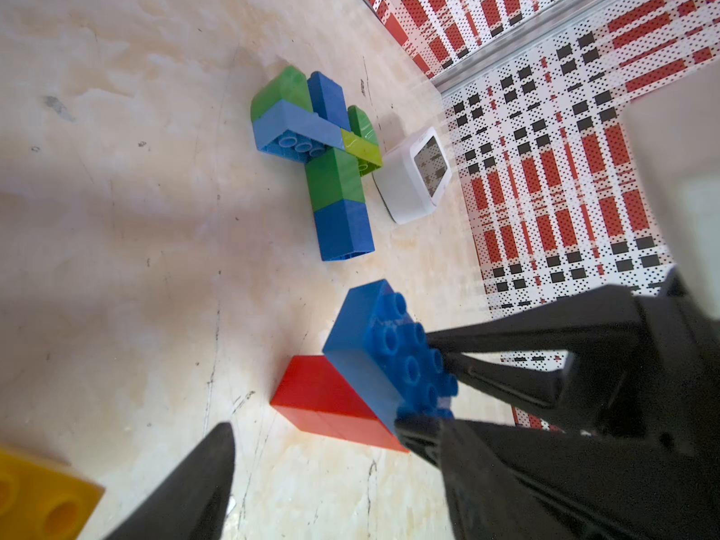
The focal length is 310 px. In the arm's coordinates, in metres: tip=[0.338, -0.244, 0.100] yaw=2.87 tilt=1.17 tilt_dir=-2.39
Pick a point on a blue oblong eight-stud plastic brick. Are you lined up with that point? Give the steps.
Blue oblong eight-stud plastic brick: at (376, 350)
Going straight down, the gripper lands at: (194, 430)
Offset right in the image: about 0.011 m
Offset up in the image: about 0.026 m
Image right, in the arm's axes = (cos(yaw), sin(yaw)) = (cos(2.87), sin(2.87)) = (-0.963, 0.268)
Image up, in the arm's axes = (-sin(yaw), cos(yaw)) = (-0.268, -0.963)
Move = offset right * image right + offset up * image up = 0.011 * (-0.963, 0.268) + 0.026 * (-0.268, -0.963) = (-0.018, -0.022) m
New position = tip + move = (0.338, -0.244) + (-0.018, -0.022) = (0.320, -0.266) m
Length of the move = sqrt((-0.018)^2 + (-0.022)^2) = 0.028 m
Lined up (within 0.02 m)? 0.028 >= 0.02, so no
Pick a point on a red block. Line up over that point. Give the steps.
Red block: at (316, 399)
Going straight down, the gripper lands at: (194, 430)
Offset right in the image: about 0.047 m
Offset up in the image: about 0.013 m
Image right, in the arm's axes = (cos(yaw), sin(yaw)) = (cos(2.87), sin(2.87)) = (-0.963, 0.268)
Image up, in the arm's axes = (-sin(yaw), cos(yaw)) = (-0.268, -0.963)
Move = offset right * image right + offset up * image up = 0.047 * (-0.963, 0.268) + 0.013 * (-0.268, -0.963) = (-0.049, 0.000) m
New position = tip + move = (0.338, -0.244) + (-0.049, 0.000) = (0.289, -0.244) m
Length of the move = sqrt((-0.049)^2 + 0.000^2) = 0.049 m
Lined up already (within 0.02 m)? 0.049 >= 0.02, so no
